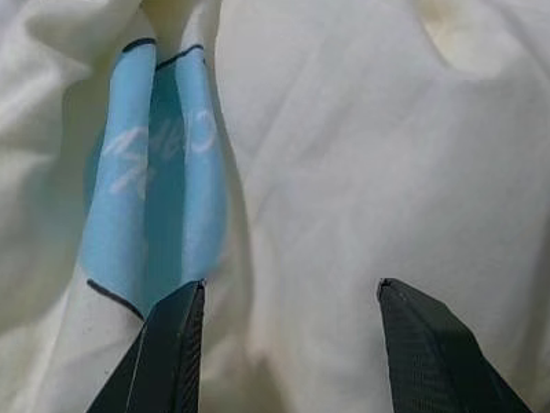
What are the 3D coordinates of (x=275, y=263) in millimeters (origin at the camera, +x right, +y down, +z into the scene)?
(0, 14, 135)

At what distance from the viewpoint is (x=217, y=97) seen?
0.15 m

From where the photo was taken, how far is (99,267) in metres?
0.12

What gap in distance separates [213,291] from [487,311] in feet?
0.20

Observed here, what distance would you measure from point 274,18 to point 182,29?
26 mm

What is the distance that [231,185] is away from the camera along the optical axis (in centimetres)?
14.2

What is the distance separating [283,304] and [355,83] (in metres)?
0.06

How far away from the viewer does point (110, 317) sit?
11.3cm

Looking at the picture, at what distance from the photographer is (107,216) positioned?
0.390 feet

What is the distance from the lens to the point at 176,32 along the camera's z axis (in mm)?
153

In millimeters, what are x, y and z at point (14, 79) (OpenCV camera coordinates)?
(-60, -29, 126)

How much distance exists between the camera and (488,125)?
13.2 cm

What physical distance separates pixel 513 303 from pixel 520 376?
21 millimetres

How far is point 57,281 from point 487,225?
9.9 centimetres

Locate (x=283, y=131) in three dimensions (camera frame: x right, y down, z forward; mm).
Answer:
(2, -19, 144)

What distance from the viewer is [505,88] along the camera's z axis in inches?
5.35

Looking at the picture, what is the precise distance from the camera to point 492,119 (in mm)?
133
